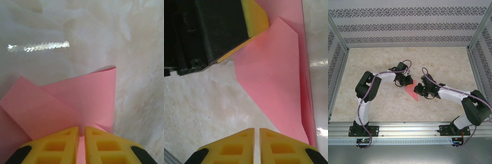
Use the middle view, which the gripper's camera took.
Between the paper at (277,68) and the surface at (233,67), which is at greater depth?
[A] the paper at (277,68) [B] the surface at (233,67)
[B] the surface at (233,67)
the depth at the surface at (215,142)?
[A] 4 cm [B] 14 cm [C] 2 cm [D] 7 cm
[D] 7 cm
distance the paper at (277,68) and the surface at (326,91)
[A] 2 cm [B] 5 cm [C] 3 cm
[B] 5 cm
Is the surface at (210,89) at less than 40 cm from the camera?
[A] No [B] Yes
[B] Yes
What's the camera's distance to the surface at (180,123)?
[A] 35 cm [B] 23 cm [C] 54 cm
[A] 35 cm
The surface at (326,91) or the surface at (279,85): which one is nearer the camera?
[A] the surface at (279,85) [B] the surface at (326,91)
[B] the surface at (326,91)
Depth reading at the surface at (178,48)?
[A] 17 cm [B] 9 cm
[B] 9 cm
